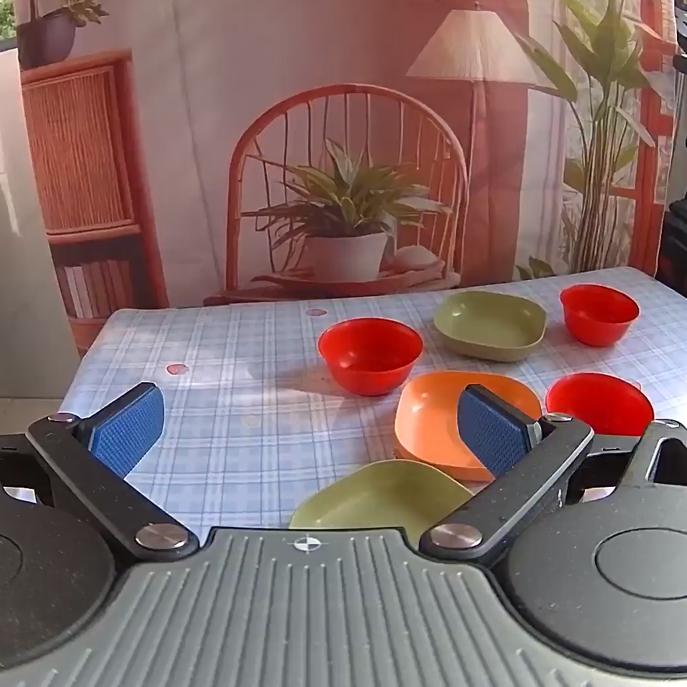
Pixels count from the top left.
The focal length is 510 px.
Q1. Would a 20cm gap between the fingers be wide enough for the small red bowl @ (371,354)?
A1. Yes.

Q2. From the small red bowl @ (371,354), in which camera directions and by how much does the potted plant @ (345,213) lie? Left/right, up/down, forward/back please. Roughly is fine.
A2. Left 1cm, up 19cm and forward 22cm.

